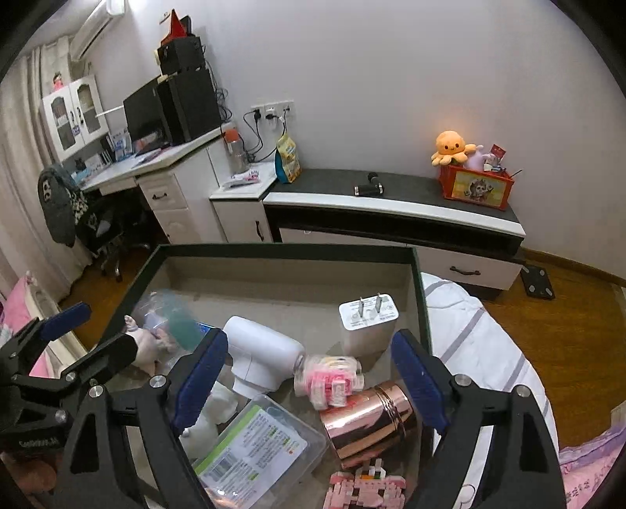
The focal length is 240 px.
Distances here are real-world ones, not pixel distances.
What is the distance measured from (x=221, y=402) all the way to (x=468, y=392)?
0.150m

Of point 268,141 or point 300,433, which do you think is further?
point 268,141

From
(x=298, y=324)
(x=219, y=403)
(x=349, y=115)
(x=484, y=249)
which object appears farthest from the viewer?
(x=349, y=115)

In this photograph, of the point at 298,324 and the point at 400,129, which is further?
the point at 400,129

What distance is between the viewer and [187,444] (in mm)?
114

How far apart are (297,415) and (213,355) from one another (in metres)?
0.105

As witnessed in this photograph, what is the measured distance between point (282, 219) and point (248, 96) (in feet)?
2.358

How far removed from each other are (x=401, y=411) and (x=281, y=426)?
74 millimetres

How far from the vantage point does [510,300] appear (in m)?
0.916

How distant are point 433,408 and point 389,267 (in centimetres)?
15.4

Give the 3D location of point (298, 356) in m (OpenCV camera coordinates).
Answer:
(-0.007, 0.059, 0.155)

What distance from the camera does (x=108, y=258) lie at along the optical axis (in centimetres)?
156.1

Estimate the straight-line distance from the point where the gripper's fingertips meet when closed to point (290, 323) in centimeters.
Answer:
9.4

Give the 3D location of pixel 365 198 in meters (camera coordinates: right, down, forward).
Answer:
(0.235, -0.288, 0.949)

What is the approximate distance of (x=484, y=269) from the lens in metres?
0.868

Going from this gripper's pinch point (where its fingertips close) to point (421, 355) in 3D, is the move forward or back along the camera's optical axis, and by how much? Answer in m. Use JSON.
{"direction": "back", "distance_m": 0.044}

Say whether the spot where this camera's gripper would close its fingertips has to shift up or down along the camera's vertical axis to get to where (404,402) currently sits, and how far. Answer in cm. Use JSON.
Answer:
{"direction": "down", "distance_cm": 4.3}

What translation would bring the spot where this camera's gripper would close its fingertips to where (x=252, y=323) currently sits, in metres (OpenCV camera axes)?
(-0.040, 0.002, 0.035)

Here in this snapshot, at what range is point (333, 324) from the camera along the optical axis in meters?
0.214

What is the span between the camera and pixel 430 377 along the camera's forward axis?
0.073m

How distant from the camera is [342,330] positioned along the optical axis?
0.165 m

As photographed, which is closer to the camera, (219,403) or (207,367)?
(207,367)

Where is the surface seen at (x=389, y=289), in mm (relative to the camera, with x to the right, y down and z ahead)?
(76, 19, 217)

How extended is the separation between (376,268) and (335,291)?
46mm

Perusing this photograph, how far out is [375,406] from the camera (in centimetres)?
12.1

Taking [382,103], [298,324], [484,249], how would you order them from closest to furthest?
[298,324], [484,249], [382,103]

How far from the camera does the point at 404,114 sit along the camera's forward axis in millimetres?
878
